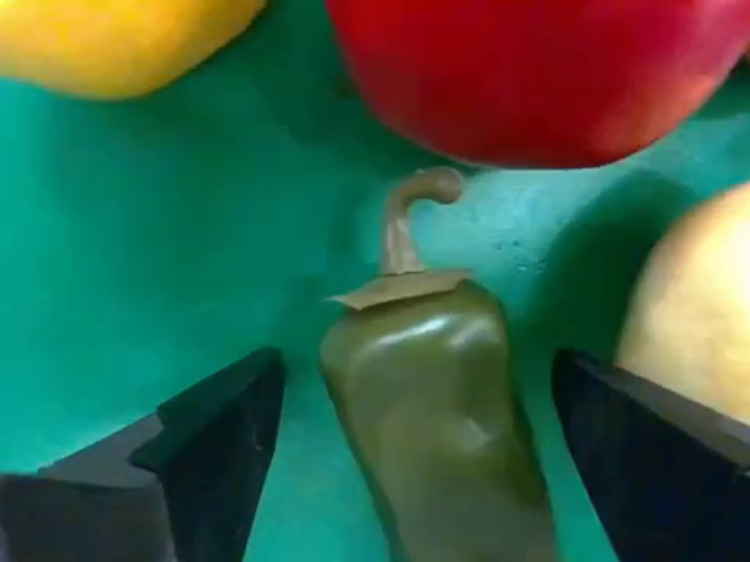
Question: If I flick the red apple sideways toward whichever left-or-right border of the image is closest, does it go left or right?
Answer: right

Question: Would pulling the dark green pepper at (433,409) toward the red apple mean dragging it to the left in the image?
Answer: no

